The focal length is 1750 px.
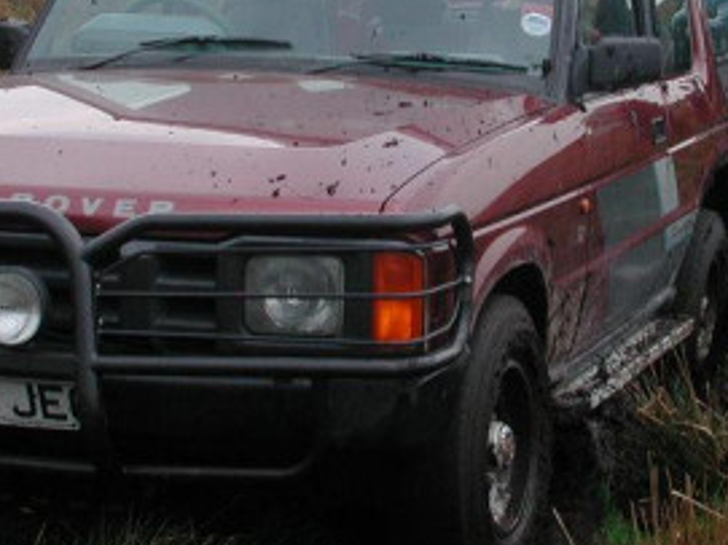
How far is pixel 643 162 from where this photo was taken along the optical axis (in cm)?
526

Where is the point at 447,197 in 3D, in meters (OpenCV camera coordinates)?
(0.18, -0.16, 3.76)

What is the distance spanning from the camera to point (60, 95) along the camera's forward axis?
14.9 feet

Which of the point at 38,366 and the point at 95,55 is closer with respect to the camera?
the point at 38,366

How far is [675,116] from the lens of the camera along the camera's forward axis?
564 cm

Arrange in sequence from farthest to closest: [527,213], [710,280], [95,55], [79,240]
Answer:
[710,280]
[95,55]
[527,213]
[79,240]

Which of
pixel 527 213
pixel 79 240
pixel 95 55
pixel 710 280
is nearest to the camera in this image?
pixel 79 240

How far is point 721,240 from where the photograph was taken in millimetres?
6284

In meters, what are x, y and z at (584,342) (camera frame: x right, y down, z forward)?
(0.62, 0.20, 4.89)

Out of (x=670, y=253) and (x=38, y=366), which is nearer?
(x=38, y=366)

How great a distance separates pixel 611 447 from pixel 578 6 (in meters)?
1.25

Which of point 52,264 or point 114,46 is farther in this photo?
point 114,46

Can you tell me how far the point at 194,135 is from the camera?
13.0ft

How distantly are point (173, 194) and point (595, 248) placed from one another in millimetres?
1588

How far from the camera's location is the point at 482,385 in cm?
387

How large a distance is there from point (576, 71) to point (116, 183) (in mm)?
1541

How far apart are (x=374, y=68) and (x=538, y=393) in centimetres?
100

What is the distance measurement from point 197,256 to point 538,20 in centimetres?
160

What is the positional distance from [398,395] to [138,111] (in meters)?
1.12

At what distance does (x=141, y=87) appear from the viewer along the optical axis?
180 inches

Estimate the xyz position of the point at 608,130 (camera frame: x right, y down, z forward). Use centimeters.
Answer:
(69, -40, 489)

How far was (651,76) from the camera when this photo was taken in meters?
4.87

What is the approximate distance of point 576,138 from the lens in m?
4.60
